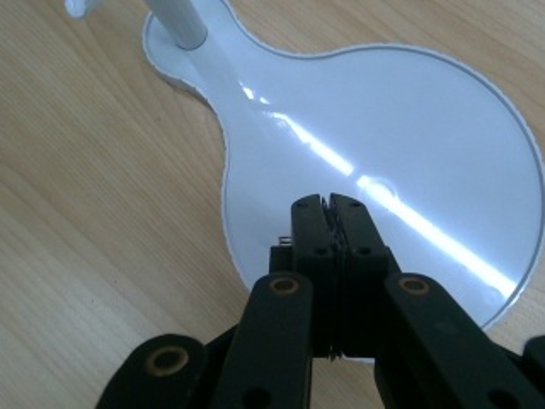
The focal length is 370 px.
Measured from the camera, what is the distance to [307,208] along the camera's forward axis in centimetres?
11.1

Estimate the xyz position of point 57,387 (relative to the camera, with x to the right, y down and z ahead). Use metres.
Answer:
(-0.128, 0.109, 0.227)

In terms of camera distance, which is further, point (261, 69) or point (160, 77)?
point (160, 77)

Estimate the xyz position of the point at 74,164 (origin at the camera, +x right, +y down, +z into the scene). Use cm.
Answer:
(-12.4, -2.5, 23.8)

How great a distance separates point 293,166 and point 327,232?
4.54 inches

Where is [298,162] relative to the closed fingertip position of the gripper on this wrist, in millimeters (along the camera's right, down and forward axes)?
(-1, -29, 92)

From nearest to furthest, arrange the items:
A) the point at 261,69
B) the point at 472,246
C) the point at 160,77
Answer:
the point at 472,246, the point at 261,69, the point at 160,77

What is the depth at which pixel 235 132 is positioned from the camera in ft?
0.688

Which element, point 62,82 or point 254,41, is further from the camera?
point 62,82

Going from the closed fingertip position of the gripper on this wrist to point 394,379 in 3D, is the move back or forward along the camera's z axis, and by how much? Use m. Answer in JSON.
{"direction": "back", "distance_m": 0.044}

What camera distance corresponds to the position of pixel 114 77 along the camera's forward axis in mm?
239

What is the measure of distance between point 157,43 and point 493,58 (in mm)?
194

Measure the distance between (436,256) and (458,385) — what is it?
0.505ft

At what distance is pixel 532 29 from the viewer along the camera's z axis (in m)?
0.198

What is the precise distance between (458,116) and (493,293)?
9.4 centimetres

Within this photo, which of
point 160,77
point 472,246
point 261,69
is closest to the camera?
point 472,246

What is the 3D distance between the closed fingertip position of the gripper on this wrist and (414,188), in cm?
10.2

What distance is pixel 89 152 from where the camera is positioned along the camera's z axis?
237 mm

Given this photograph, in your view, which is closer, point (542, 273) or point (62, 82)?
point (542, 273)

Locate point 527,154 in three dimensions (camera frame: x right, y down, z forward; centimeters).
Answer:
(13.2, -2.6, 18.3)

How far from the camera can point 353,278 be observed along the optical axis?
0.080 meters

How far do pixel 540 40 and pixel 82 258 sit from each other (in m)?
0.295

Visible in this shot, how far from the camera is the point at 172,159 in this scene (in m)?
0.227

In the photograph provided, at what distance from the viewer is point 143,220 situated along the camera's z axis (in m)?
0.227

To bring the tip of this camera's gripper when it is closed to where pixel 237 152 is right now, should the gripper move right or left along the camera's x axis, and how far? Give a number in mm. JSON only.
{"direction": "left", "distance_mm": 35}

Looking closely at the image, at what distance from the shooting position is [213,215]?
0.219m

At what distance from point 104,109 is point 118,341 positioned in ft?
0.465
